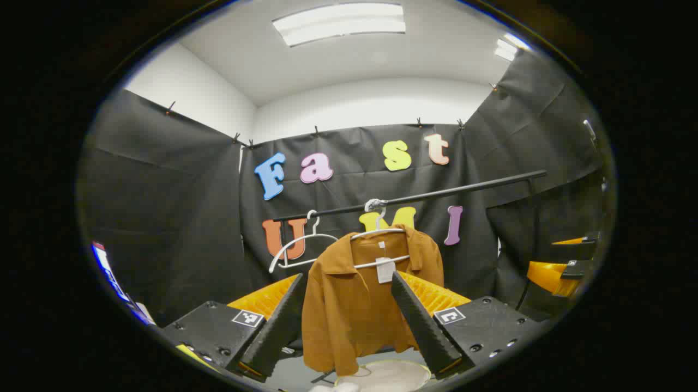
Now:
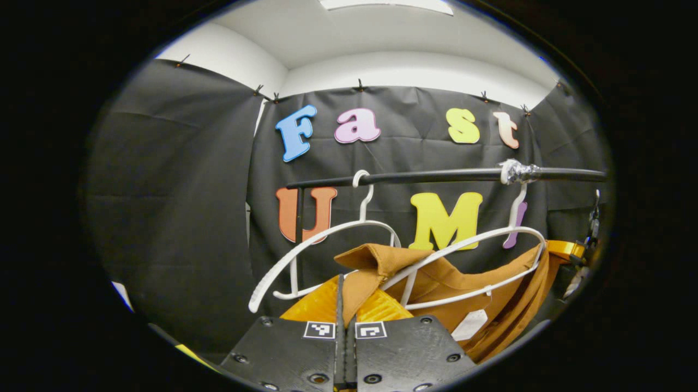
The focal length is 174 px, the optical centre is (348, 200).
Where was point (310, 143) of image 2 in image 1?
[282, 185]
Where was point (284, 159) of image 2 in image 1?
[265, 198]
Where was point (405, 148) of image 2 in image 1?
[352, 182]
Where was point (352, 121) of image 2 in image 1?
[312, 165]
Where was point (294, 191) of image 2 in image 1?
[277, 222]
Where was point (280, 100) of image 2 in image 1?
[255, 147]
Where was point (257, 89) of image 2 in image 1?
[235, 137]
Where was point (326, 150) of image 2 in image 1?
[295, 189]
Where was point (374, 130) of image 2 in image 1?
[328, 171]
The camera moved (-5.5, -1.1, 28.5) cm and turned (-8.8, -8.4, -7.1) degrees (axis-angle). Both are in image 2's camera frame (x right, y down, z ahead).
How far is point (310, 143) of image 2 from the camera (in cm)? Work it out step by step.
Match in image 1: (282, 185)
Lens distortion: too large to triangulate
Estimated depth ~ 76.3 cm
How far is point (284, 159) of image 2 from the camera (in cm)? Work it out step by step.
Match in image 1: (265, 198)
Lens distortion: too large to triangulate
Estimated depth ~ 77.6 cm
